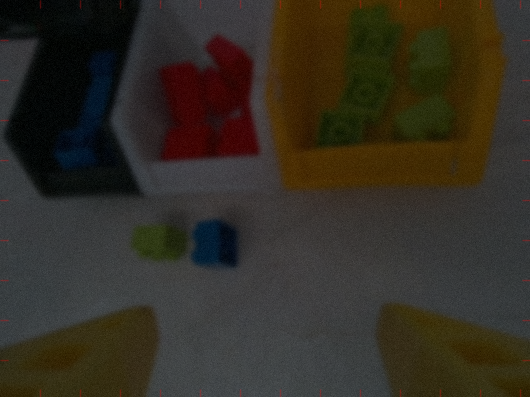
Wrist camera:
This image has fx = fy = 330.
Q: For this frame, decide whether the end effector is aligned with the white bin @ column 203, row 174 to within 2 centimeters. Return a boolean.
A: False
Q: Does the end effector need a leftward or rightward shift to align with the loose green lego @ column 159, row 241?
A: Left.
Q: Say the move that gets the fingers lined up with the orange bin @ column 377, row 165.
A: 6.7 centimeters right, then 0.5 centimeters up.
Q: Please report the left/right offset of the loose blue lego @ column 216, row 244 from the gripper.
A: 3.4 centimeters left.
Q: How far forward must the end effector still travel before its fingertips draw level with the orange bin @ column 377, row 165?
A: 11.5 centimeters.
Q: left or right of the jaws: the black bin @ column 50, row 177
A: Left.
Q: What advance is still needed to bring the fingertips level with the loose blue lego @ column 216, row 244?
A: 12.5 centimeters.
